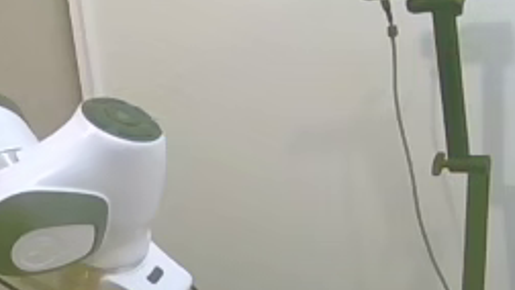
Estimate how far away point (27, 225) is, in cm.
60.1
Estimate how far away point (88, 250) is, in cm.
64.7
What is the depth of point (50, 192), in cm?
61.1
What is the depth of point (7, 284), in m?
0.796
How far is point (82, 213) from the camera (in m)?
0.621
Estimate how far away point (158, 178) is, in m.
0.662
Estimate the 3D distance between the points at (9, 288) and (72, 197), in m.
0.215
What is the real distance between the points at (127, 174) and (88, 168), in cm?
3.3
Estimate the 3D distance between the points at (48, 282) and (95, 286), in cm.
8.1
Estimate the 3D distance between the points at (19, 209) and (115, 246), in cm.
11.4
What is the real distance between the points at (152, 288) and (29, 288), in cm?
14.0
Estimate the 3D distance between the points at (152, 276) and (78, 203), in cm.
13.1
